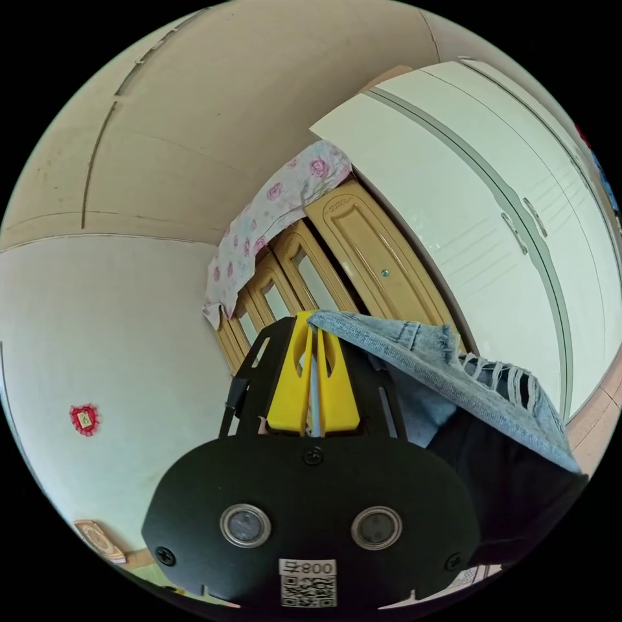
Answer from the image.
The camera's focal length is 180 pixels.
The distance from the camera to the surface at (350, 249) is 32.3 inches.
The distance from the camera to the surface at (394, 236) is 29.2 inches.
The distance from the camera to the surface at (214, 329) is 55.6 inches.
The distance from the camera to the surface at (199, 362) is 46.9 inches.
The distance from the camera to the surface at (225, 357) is 54.4 inches.
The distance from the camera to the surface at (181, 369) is 41.3 inches.
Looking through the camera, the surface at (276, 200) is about 33.7 inches away.
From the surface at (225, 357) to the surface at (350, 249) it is 49.5 inches.
